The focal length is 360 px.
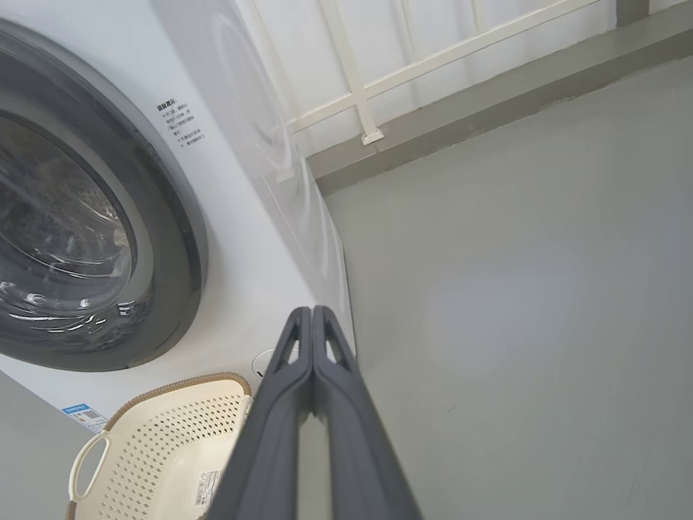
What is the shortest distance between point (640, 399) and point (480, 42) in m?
1.03

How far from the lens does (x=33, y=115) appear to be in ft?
0.98

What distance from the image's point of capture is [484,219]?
2.731 feet

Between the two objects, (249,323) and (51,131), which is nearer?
(51,131)

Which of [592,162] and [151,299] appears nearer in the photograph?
[151,299]

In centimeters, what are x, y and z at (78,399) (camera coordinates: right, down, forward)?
(-50.0, 26.2, 59.9)

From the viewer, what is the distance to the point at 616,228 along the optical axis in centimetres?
68.2

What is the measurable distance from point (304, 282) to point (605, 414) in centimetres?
40.0

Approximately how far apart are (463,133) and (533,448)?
3.117ft

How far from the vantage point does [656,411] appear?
448mm

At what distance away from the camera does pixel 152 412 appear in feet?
1.88

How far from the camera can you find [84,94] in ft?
0.92

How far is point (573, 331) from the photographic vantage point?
1.831ft

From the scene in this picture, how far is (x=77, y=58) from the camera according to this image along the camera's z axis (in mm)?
292

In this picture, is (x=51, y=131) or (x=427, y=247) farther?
(x=427, y=247)

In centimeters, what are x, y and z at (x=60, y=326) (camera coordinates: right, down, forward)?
(-42.0, 9.8, 46.9)

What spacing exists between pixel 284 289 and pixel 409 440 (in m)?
0.28
